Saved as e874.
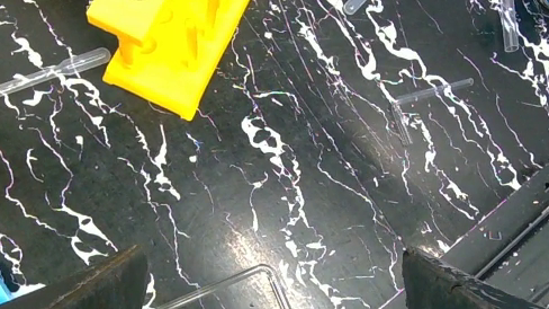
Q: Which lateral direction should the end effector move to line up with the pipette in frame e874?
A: left
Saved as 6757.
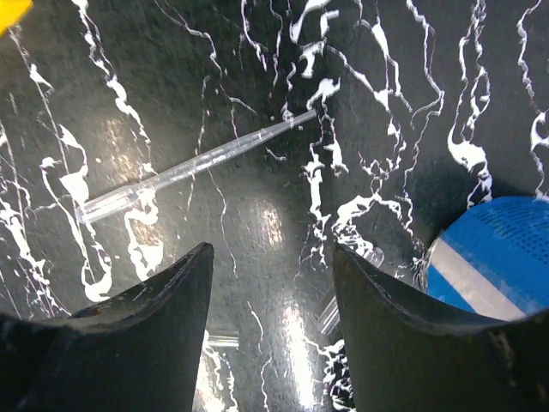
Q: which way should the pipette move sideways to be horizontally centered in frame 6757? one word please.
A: right
